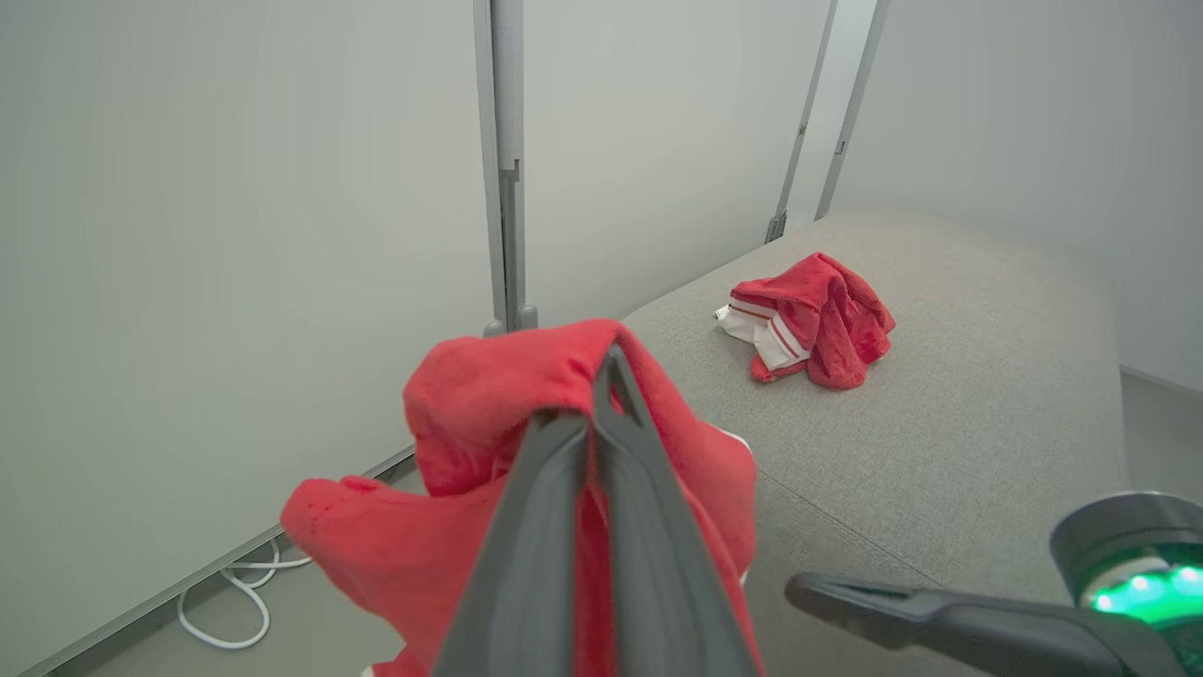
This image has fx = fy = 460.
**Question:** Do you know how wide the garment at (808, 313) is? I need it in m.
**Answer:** 0.145 meters

